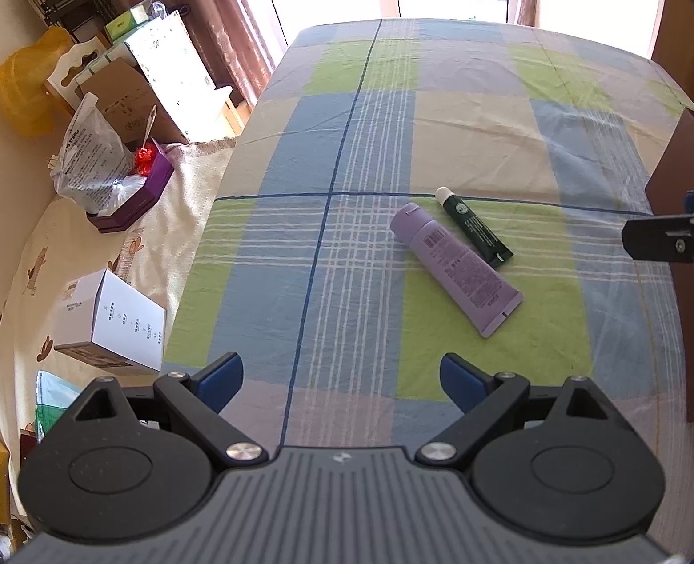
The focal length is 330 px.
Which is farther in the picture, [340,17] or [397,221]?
[340,17]

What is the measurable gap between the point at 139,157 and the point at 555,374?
1.018 m

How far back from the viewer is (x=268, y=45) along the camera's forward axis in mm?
1260

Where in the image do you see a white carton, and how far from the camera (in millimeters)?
[113, 322], 445 millimeters

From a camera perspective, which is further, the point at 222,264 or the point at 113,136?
the point at 113,136

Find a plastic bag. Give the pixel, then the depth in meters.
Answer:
[131, 188], 0.729 meters

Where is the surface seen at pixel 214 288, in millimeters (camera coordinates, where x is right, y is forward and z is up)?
(-117, 275, -6)

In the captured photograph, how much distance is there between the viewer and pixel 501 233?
0.252 meters

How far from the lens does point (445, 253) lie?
0.227m

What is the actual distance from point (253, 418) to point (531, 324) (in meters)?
0.213

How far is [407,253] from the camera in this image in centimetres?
25.8

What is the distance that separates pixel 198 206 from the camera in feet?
2.351

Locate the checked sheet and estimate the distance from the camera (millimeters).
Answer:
[393, 126], 328 millimeters

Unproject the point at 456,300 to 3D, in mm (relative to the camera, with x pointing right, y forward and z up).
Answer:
(77, 226, -13)

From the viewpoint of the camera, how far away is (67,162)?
24.81 inches

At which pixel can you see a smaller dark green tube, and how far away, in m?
(475, 226), 0.248 m

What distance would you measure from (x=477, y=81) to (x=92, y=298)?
25.53 inches

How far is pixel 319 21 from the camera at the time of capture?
136.5cm

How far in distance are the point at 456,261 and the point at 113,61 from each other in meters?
1.042

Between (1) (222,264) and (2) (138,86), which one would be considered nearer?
(1) (222,264)

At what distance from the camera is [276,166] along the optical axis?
0.330m

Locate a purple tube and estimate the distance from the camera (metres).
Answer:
(457, 264), 0.225 metres
